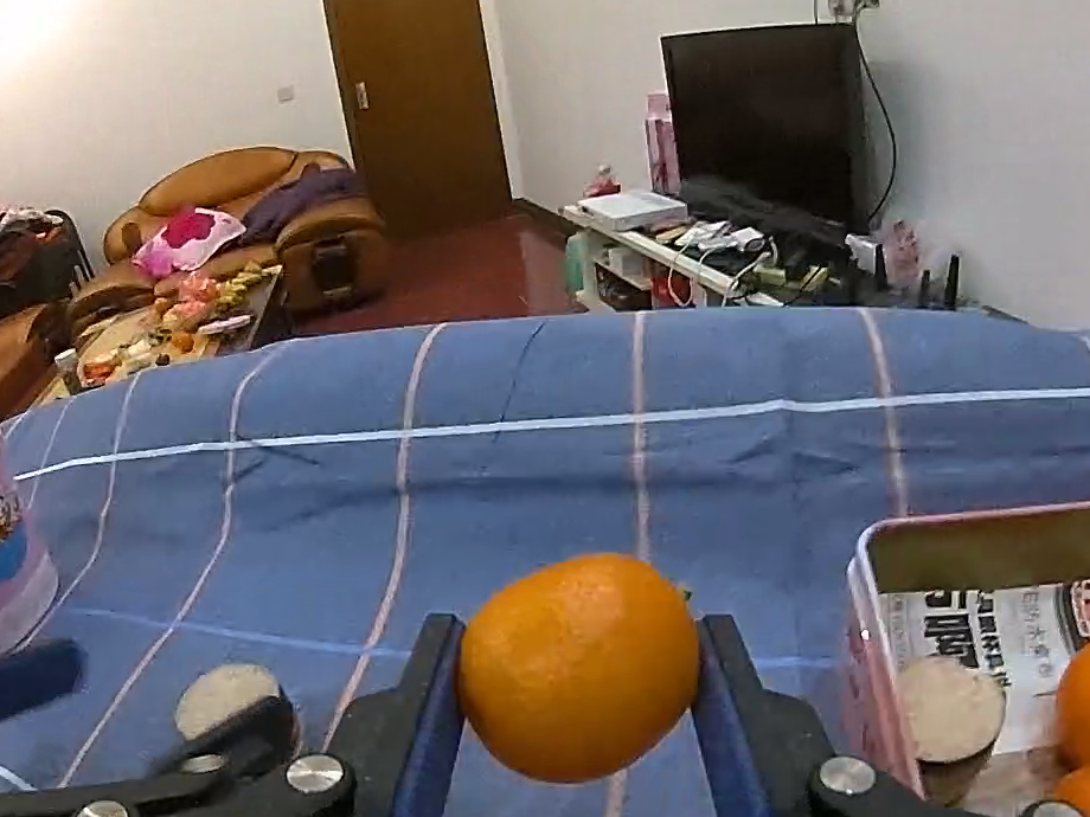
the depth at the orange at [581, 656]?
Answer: 0.10 m
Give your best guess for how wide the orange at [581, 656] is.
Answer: 0.04 m
